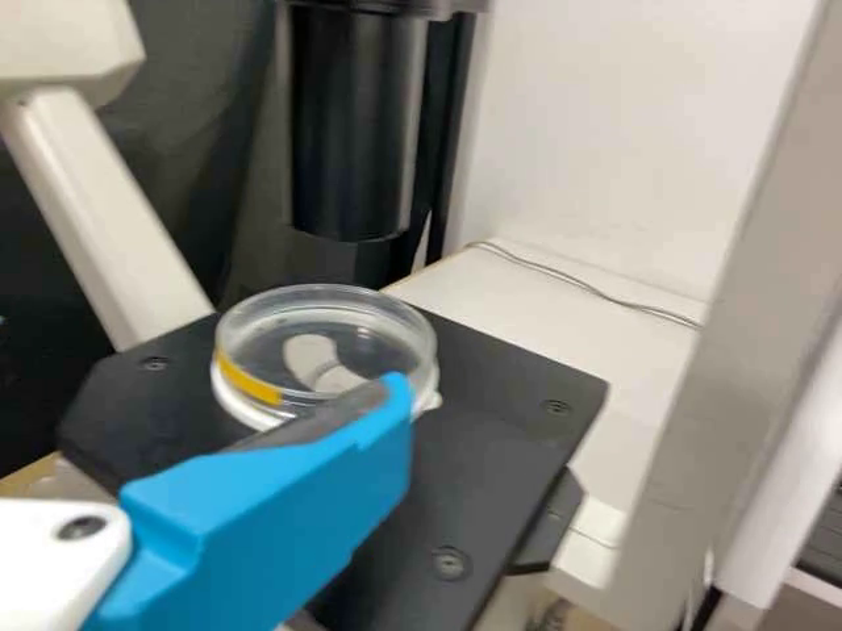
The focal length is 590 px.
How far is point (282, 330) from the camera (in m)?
0.28
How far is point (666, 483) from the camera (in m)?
0.17
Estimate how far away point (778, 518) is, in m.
0.20
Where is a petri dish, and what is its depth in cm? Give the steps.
Position in the image: (299, 345)
Opposite edges: (212, 363), (435, 344)
Apparent span = sqrt((435 - 212)**2 + (363 - 344)**2) = 224 px
Actual span ~ 9.4 cm
Distance = focal length * actual span / apparent span = 590 * 9.4 / 224 = 24.8 cm
